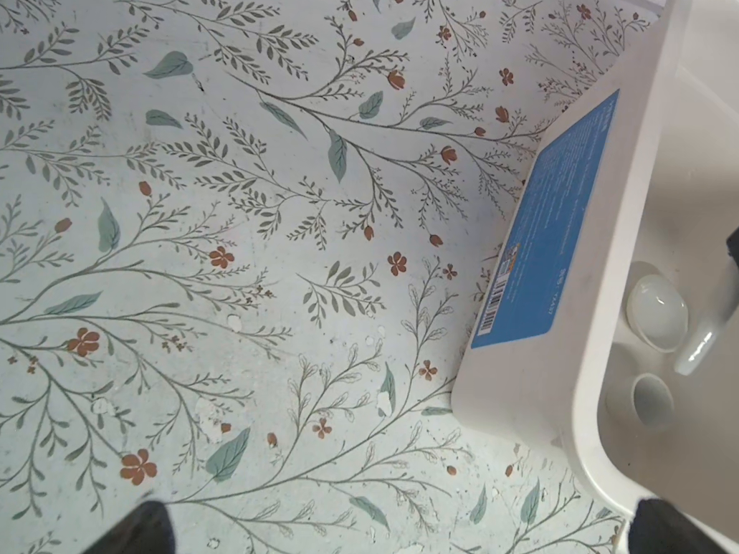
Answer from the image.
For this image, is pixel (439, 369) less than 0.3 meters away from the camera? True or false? False
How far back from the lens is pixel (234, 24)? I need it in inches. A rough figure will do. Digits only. 15
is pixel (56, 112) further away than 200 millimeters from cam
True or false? True
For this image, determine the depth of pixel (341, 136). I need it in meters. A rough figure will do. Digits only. 0.38
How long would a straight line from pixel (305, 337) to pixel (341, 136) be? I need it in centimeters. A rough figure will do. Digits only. 15
